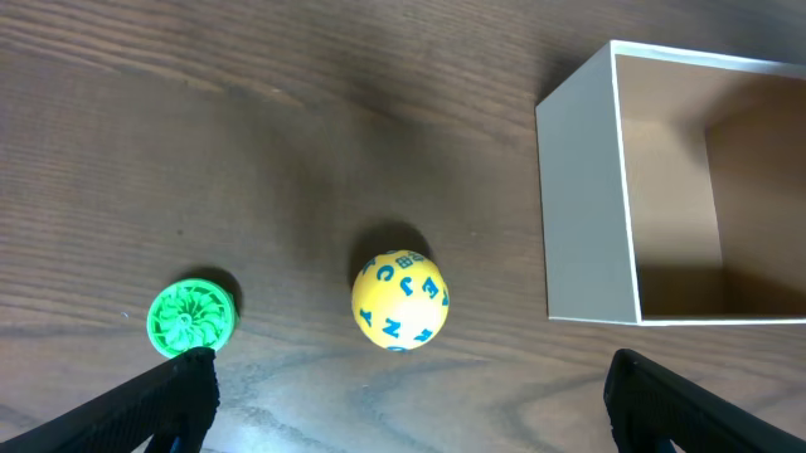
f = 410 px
### With the camera looking straight north, which compass direction, east or west, leads from the green disc toward the yellow ball?
east

### If I crop a thin strip at a time from the left side, which of the yellow ball or the green disc stays in the picture longer?
the yellow ball

